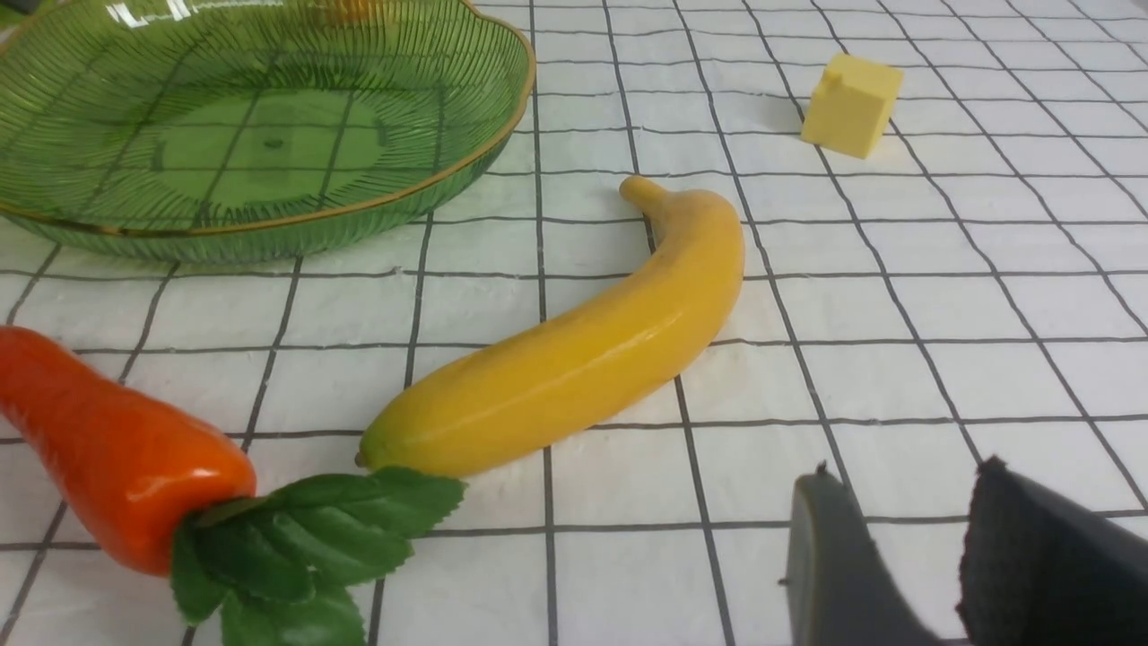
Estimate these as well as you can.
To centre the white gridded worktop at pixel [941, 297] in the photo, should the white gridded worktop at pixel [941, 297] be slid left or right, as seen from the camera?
left
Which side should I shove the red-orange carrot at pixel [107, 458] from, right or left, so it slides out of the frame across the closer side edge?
right
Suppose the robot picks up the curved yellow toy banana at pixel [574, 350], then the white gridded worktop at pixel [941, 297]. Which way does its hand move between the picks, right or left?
right
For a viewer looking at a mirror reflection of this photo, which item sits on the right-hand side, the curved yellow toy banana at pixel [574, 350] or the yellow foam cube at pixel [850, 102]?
the curved yellow toy banana
